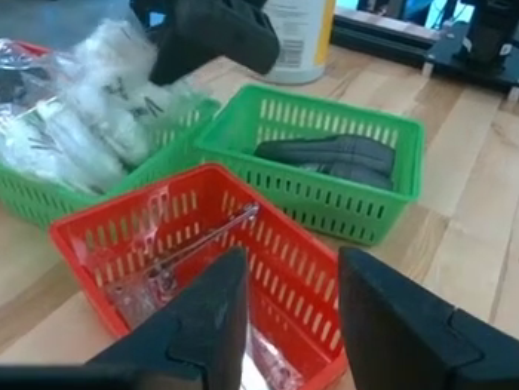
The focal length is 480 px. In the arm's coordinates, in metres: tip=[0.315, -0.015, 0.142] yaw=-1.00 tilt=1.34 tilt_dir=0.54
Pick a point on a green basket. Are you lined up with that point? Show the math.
Green basket: pixel (346, 209)
Spot straight below the gripper: below the picture
Gap right in the picture ≈ 0.062 m
Gap up in the picture ≈ 0.179 m
Picture right, in the arm's axes = (cos(yaw), sin(yaw)) = (cos(-1.00), sin(-1.00)) = (0.540, -0.841)
Picture up, in the arm's axes = (-sin(yaw), cos(yaw)) = (0.841, 0.540)
Move = gap right × picture right + gap up × picture up = 0.062 × (0.540, -0.841) + 0.179 × (0.841, 0.540) = (0.184, 0.045) m
New position = tip + move = (0.315, -0.015) + (0.184, 0.045) = (0.499, 0.030) m
Distance to move = √(0.184² + 0.045²) = 0.189 m
Lined up (within 0.02 m)? 0.189 ≥ 0.02, so no
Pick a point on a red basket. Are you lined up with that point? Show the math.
Red basket: pixel (190, 202)
Spot straight below the gripper: below the picture
Gap right in the picture ≈ -0.041 m
Gap up in the picture ≈ 0.170 m
Picture right, in the arm's axes = (cos(yaw), sin(yaw)) = (cos(-1.00), sin(-1.00)) = (0.540, -0.841)
Picture up, in the arm's axes = (-sin(yaw), cos(yaw)) = (0.841, 0.540)
Move = gap right × picture right + gap up × picture up = -0.041 × (0.540, -0.841) + 0.170 × (0.841, 0.540) = (0.121, 0.126) m
New position = tip + move = (0.315, -0.015) + (0.121, 0.126) = (0.436, 0.111) m
Distance to move = √(0.121² + 0.126²) = 0.175 m
Lined up (within 0.02 m)? 0.175 ≥ 0.02, so no
